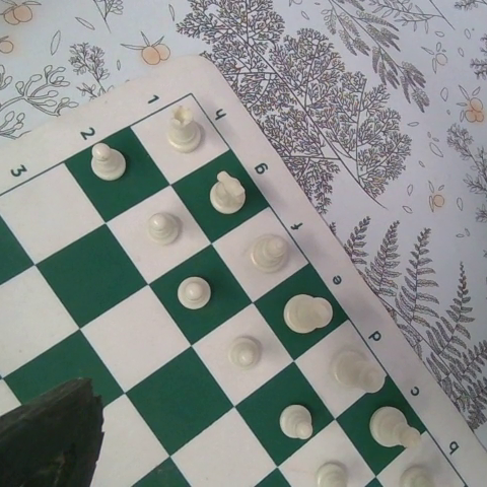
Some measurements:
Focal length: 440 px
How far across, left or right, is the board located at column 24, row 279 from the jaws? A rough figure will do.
13 cm to the left
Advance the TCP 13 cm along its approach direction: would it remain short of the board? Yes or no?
no
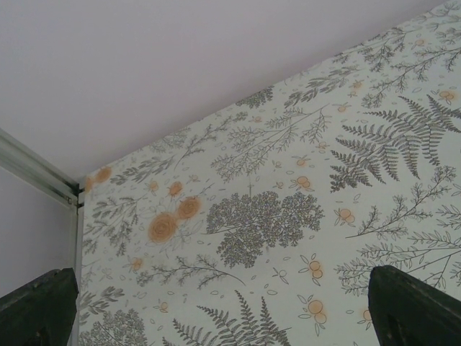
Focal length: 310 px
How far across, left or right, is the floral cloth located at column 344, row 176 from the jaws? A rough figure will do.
13 cm to the right
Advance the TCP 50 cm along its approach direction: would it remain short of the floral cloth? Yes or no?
no
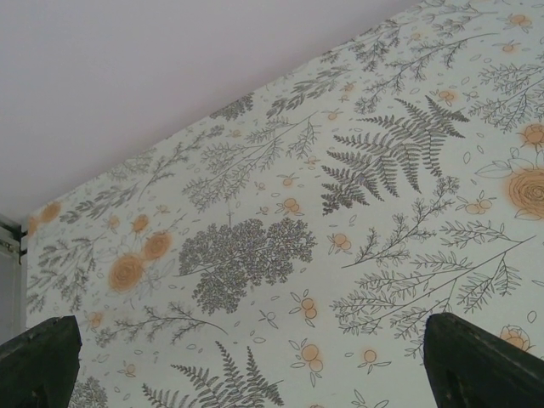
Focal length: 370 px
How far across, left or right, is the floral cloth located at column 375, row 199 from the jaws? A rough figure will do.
11 cm to the right
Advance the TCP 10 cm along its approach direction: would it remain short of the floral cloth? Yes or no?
yes
